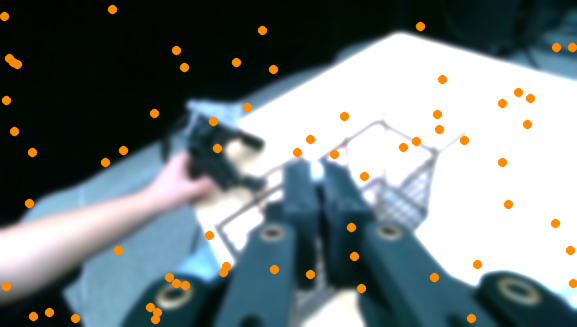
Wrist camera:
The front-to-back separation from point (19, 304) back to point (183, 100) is 1018 mm.
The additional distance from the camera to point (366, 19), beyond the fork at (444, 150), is 1390 mm.
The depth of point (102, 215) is 417 mm.
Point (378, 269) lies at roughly 63 mm from the camera.
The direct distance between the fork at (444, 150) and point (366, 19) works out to 1628 mm.
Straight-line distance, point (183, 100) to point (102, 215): 1080 mm.
